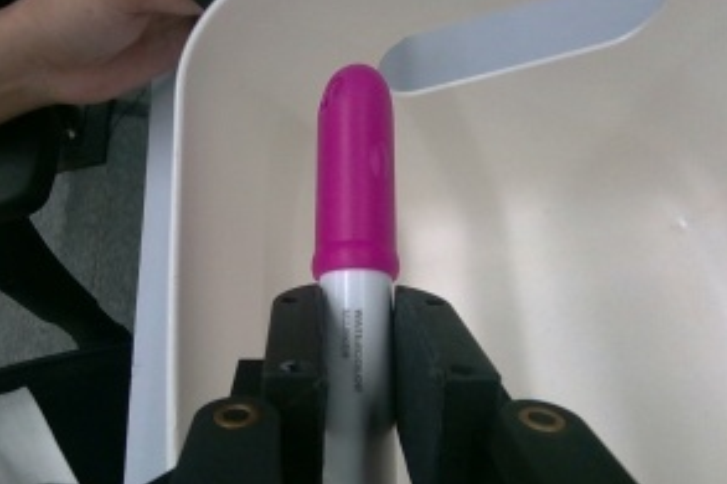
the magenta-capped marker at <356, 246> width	17 millimetres
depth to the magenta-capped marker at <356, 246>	107 millimetres
